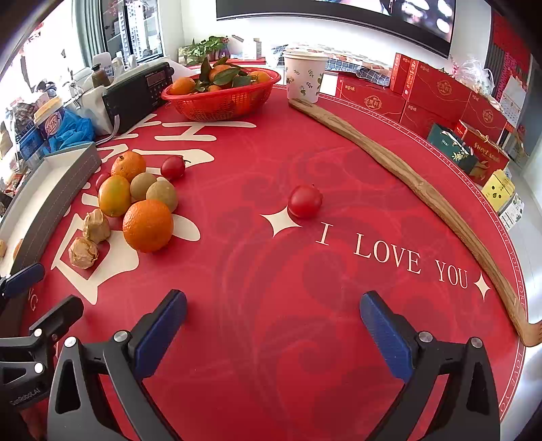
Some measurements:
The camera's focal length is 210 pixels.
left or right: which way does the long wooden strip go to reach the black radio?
left
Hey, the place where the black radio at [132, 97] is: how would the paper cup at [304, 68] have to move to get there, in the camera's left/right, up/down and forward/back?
27.4 centimeters left, then 1.5 centimeters down, then 0.0 centimeters back
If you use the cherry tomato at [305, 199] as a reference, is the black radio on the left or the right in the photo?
left
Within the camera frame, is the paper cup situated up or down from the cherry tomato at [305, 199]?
up
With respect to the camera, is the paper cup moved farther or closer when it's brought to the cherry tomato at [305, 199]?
closer
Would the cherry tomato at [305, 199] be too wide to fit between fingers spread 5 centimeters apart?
no
